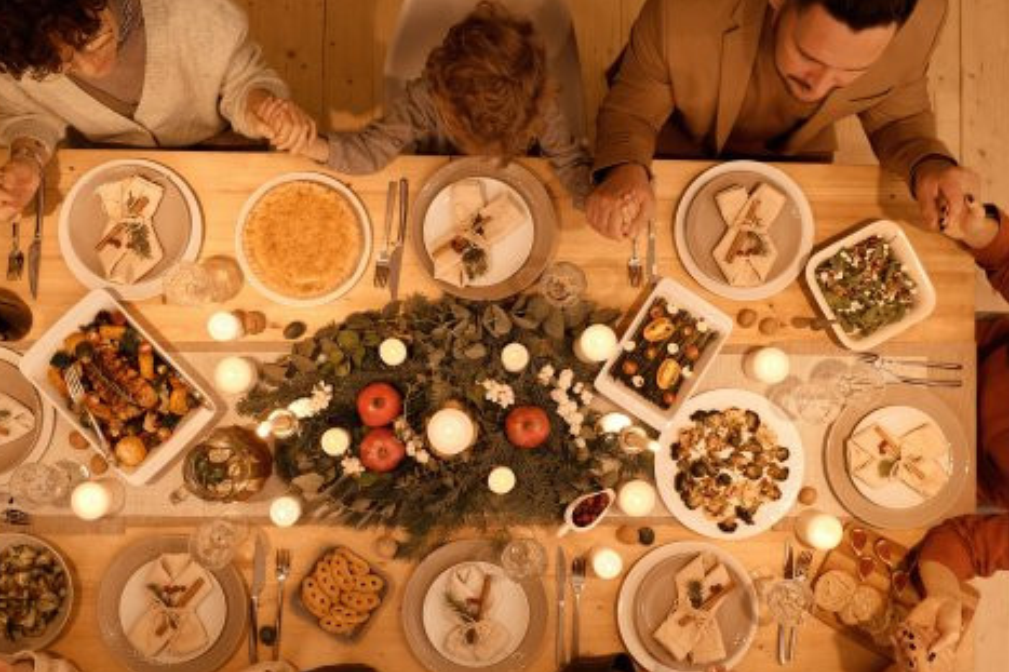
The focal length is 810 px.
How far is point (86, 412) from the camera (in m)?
1.966
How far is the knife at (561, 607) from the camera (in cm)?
202.9
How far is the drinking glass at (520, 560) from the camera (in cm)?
197.3
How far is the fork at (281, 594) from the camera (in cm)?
200.5
